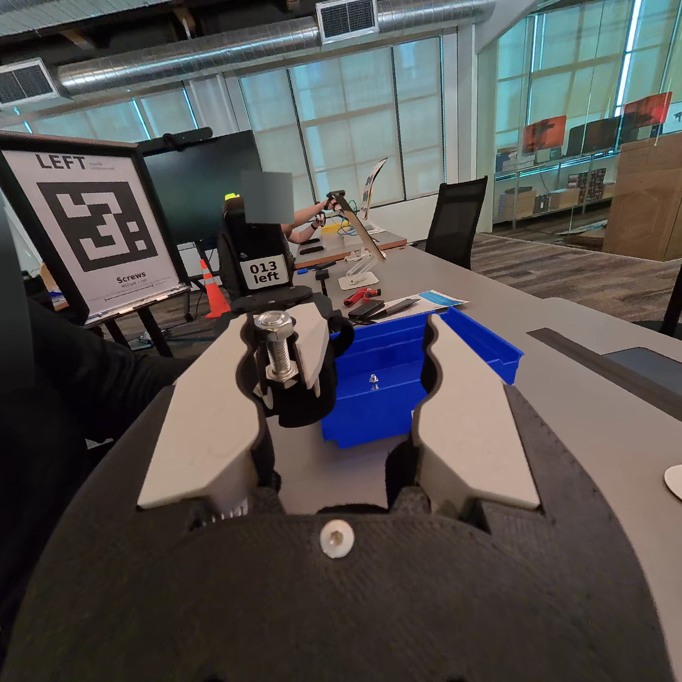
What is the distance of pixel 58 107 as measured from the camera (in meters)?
3.672

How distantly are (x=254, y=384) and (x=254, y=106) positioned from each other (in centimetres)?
542.4

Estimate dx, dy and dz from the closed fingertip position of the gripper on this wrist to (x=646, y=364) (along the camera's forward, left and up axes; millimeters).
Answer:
(316, -499, -53)

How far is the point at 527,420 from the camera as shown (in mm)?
77

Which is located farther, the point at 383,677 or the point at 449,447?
the point at 449,447

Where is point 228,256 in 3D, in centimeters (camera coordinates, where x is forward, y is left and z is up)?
(214.3, 84.2, 63.2)

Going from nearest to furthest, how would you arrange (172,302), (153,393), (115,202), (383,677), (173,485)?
(383,677) < (173,485) < (153,393) < (115,202) < (172,302)

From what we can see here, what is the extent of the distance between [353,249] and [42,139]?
5.213 feet

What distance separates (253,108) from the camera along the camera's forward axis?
414.9cm

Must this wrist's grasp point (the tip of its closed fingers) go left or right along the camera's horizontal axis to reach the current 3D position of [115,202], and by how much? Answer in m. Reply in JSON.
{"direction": "left", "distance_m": 0.454}

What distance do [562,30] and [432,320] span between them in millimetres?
6341

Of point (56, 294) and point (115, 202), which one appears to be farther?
point (56, 294)

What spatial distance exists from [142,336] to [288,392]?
3682 millimetres

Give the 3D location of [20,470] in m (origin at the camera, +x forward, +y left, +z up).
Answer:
(0.231, 0.259, -0.105)

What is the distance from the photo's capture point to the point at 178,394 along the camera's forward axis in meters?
0.084

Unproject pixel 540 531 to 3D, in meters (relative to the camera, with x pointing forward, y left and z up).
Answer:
(0.054, -0.038, -0.036)

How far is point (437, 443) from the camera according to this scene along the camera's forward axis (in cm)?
7.1

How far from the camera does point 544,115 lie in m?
4.252

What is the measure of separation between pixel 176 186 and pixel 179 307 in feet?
5.635

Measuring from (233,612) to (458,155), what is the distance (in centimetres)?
597.9

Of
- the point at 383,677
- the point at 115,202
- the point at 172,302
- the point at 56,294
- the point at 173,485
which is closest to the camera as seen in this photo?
the point at 383,677

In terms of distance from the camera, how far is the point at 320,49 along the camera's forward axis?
3.573 m

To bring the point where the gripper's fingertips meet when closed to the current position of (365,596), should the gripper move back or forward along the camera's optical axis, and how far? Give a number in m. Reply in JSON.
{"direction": "back", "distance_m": 0.109}

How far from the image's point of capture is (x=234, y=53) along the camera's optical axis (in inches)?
132.55

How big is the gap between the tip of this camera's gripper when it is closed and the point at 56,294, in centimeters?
267.3

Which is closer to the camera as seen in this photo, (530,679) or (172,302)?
(530,679)

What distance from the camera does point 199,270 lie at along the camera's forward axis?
171.51 inches
